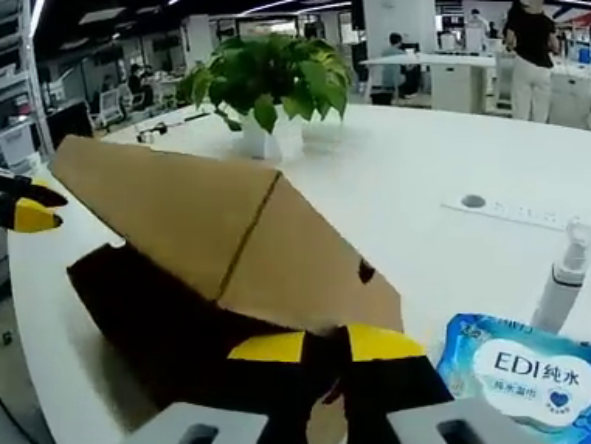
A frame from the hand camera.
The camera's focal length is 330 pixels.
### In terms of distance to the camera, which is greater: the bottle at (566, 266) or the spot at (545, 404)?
The bottle at (566, 266)

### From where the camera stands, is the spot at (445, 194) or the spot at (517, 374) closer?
The spot at (517, 374)

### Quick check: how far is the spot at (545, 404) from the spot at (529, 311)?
136 mm

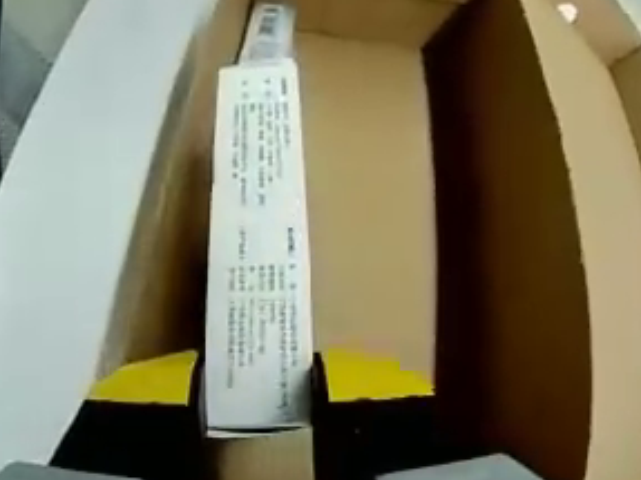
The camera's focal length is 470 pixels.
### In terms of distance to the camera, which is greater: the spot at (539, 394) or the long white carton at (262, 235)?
The spot at (539, 394)

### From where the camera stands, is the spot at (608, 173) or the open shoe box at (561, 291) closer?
The open shoe box at (561, 291)

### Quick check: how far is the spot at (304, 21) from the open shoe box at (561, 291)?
224 mm

